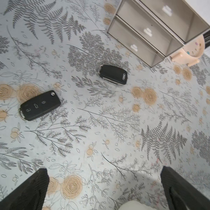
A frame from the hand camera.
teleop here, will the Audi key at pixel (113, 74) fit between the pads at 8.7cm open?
yes
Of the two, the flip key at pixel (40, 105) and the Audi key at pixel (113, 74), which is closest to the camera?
the flip key
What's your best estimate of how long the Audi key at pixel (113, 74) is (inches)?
3in
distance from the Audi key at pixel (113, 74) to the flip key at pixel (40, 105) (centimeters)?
16cm
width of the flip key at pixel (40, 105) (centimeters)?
3cm
